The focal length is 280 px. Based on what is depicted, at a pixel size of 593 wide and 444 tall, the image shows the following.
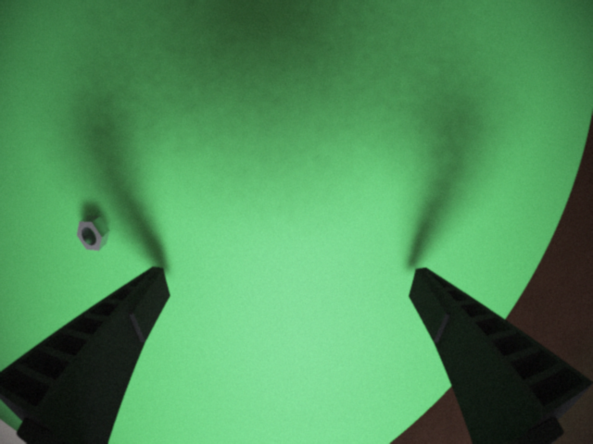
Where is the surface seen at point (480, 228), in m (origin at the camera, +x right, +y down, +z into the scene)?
(0.081, 0.003, 0.102)

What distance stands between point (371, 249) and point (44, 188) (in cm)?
14.5

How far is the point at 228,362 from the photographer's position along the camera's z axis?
128 mm

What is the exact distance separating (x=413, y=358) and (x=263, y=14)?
0.575ft

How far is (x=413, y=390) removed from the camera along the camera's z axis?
150 mm

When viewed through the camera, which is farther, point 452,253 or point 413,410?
point 413,410

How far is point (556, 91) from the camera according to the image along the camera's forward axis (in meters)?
0.077

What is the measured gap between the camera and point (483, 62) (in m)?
0.075

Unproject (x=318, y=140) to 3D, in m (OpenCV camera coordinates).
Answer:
(0.007, -0.027, 0.087)

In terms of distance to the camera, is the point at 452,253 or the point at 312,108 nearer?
the point at 312,108

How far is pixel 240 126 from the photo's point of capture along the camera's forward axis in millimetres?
84

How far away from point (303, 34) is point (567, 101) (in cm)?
13.0

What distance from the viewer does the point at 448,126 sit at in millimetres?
85

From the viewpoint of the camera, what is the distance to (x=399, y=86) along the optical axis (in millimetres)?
80

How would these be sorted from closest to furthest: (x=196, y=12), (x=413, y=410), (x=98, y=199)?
1. (x=196, y=12)
2. (x=98, y=199)
3. (x=413, y=410)

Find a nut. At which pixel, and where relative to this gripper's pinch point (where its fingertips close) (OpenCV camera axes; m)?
(89, 236), offset (-0.085, -0.018, -0.006)

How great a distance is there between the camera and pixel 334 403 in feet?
0.489
